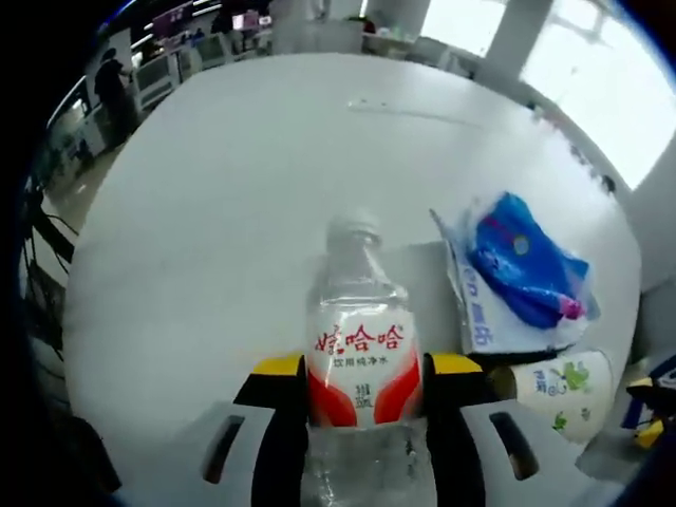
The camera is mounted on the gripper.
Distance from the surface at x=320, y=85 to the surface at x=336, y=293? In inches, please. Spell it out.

seventeen inches

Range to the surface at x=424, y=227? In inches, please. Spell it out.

seven inches

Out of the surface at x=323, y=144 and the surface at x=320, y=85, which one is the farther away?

the surface at x=320, y=85

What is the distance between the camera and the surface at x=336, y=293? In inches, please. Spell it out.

four inches

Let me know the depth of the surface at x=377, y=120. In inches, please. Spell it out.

eleven inches

